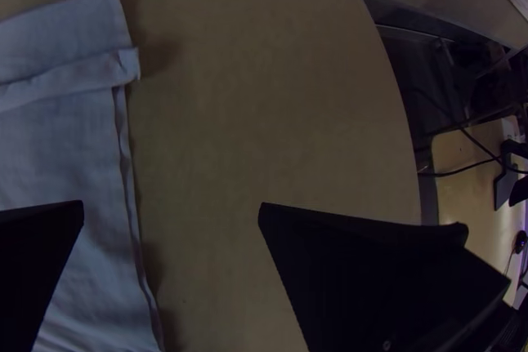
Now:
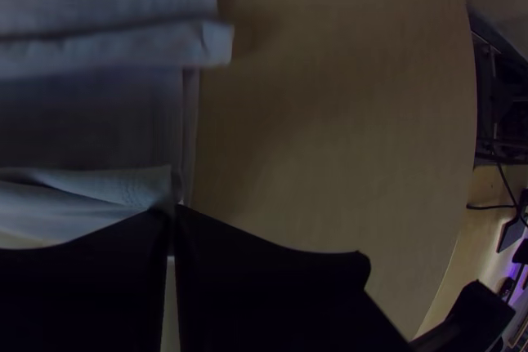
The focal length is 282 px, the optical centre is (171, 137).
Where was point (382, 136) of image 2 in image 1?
[286, 108]
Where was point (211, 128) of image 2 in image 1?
[137, 125]
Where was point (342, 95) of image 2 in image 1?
[239, 85]
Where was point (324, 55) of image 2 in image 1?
[217, 60]
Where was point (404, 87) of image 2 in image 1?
[298, 68]
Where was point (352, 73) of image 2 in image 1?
[244, 67]
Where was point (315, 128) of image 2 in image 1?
[220, 112]
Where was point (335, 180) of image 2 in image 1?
[250, 149]
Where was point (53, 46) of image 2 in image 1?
[24, 84]
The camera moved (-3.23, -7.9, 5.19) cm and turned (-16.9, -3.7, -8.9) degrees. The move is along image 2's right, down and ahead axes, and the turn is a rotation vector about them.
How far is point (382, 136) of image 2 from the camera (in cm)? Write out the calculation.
Match in image 1: (286, 108)
Lens distortion: too large to triangulate
Depth ≈ 17.5 cm
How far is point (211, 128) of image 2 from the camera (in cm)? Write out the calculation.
Match in image 1: (137, 125)
Lens distortion: small
Corrected for the turn = (137, 125) rotated by (16.9, 3.7, 8.9) degrees = (163, 35)
Shift in y = 35 - 128 = -93 px
Pixels from centre = 35 - 137 = -102 px
Depth = (focal length · move down - pixels from centre · move ahead) / shift = (282 · (-7.9) - (-102) · 5.19) / (-93) = (-2227.8 - (-529.38)) / (-93) = -1698.42 / (-93) = 18.3 cm
